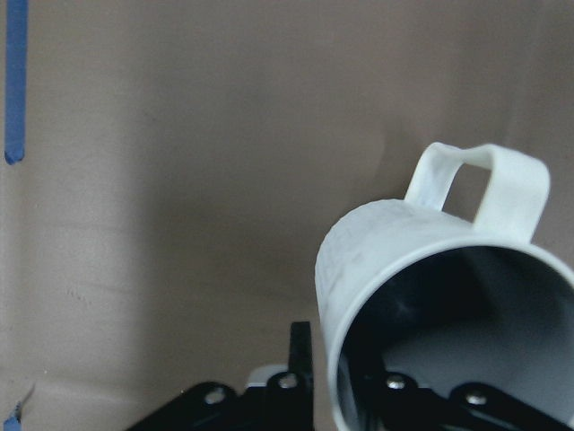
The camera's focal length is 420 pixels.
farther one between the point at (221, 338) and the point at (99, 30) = The point at (221, 338)
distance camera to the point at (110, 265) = 22.6 cm
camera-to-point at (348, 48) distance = 20.6 cm
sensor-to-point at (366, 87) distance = 21.0 cm
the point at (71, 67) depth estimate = 20.5 cm
